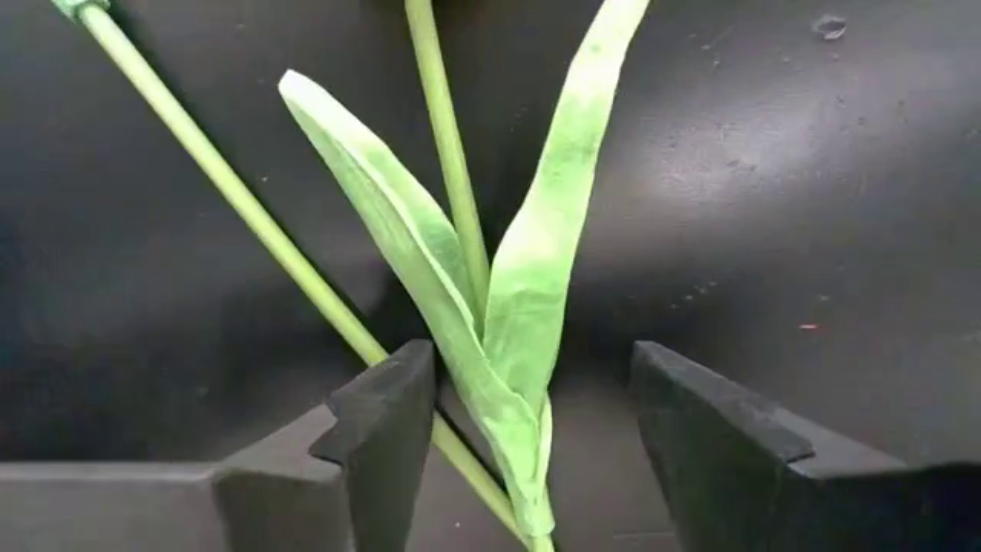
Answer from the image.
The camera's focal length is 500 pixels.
How far is the green flower stem at pixel (x=209, y=166) from the tool's pointing line, up or down, in the wrist camera image (inches)?
Answer: 1.7 in up
The gripper must shift which way to line up with the green flower stem at pixel (x=209, y=166), left or right?
Answer: left
